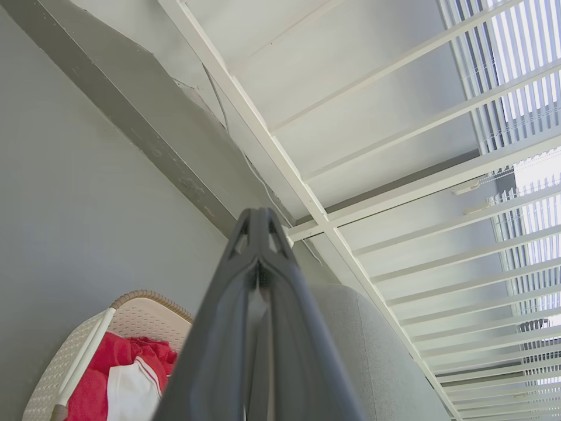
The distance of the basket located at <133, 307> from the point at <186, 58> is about 725 millimetres.
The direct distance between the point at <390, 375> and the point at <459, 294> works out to 854 millimetres.
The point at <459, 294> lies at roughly 1291 millimetres from the camera.
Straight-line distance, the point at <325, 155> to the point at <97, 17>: 820 millimetres.
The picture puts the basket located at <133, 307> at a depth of 400 millimetres.
